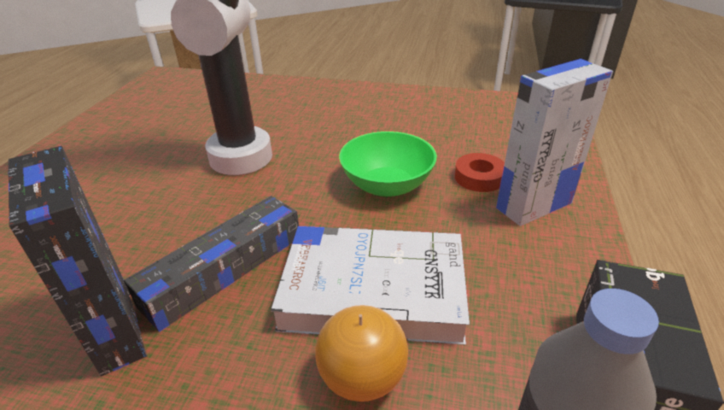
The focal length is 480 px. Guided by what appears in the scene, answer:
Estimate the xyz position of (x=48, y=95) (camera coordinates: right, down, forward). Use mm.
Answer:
(-1570, -549, 2377)

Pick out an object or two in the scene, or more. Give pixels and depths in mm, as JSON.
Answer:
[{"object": "box", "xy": [212, 261], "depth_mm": 462}, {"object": "book", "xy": [376, 278], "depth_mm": 454}]

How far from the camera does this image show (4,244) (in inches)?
21.63

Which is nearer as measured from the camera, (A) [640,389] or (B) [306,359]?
(A) [640,389]

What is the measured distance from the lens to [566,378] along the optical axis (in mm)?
247

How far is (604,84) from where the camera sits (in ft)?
1.613

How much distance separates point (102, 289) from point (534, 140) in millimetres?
421

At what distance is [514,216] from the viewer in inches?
22.00

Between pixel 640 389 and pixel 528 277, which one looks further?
pixel 528 277

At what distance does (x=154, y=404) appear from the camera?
1.271 ft

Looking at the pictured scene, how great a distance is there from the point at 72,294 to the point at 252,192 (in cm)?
28.9

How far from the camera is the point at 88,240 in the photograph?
339 millimetres

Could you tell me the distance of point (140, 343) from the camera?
1.351 ft

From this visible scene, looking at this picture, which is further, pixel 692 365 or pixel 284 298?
pixel 284 298

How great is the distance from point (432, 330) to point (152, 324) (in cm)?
26.2

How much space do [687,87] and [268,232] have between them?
8.260ft

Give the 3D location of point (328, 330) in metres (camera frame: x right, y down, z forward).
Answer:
(-0.026, 0.097, 0.369)

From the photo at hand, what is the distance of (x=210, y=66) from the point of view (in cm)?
57.7
